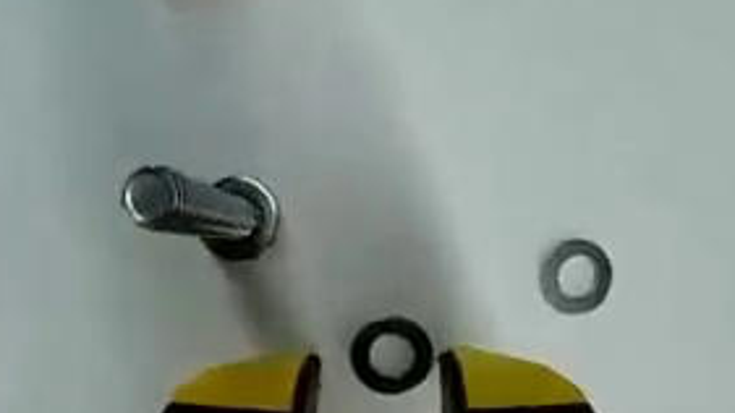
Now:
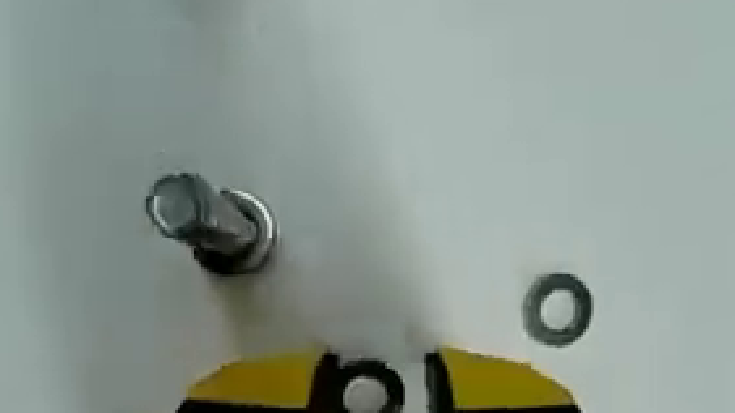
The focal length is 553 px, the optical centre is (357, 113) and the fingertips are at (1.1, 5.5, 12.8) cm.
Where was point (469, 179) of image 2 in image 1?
[475, 149]
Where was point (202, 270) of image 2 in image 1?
[212, 257]
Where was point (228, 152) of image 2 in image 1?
[224, 140]
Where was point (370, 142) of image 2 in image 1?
[369, 118]
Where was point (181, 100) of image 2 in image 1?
[178, 93]
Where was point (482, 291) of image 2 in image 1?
[498, 259]
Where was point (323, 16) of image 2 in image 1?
out of view
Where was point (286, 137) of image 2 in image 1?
[284, 120]
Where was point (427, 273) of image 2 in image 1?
[442, 243]
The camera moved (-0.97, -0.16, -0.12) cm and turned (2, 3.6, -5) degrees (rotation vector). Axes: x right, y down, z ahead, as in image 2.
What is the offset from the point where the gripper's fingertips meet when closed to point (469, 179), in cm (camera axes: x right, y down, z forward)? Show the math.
Same point in image 1: (475, 149)
Lens distortion: small
Corrected for the turn = (475, 149) rotated by (-2, -3.6, 5) degrees = (435, 176)
Disparity in x = 435 − 469 = -34 px
Pixels from centre = 435 − 357 = 78 px
Depth = (focal length × move right − pixels from centre × move ahead) ÷ disparity = (553 × (-0.97) − 78 × (-0.12)) ÷ (-34) = (-536.41 − (-9.36)) ÷ (-34) = -527.05 ÷ (-34) = 15.5 cm
Right of the camera = (x − centre x) × depth ÷ focal length = (469 − 357) × 15.5 ÷ 553 = 3.1 cm
Down from the camera = (y − centre y) × depth ÷ focal length = (179 − 113) × 15.5 ÷ 553 = 1.8 cm
Offset = (right, down, depth) − fingertips = (3.1, 1.8, 15.5) − (1.1, 5.5, 12.8) = (2.0, -3.7, 2.7) cm
Between the fingers? no
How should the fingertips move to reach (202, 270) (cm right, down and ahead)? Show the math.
Same point in image 1: (212, 257)
Lens distortion: small
Corrected for the turn = (212, 257) rotated by (-2, -3.6, 5) degrees = (159, 266)
Disparity in x = 159 − 202 = -43 px
Pixels from centre = 159 − 357 = -198 px
Depth = (focal length × move right − pixels from centre × move ahead) ÷ disparity = (553 × (-0.97) − (-198) × (-0.12)) ÷ (-43) = (-536.41 − 23.76) ÷ (-43) = -560.17 ÷ (-43) = 13.0 cm
Right of the camera ≈ -3.9 cm
Down from the camera ≈ 3.9 cm
Offset = (right, down, depth) − fingertips = (-3.9, 3.9, 13.0) − (1.1, 5.5, 12.8) = (-5.0, -1.6, 0.2) cm
Between the fingers? maybe
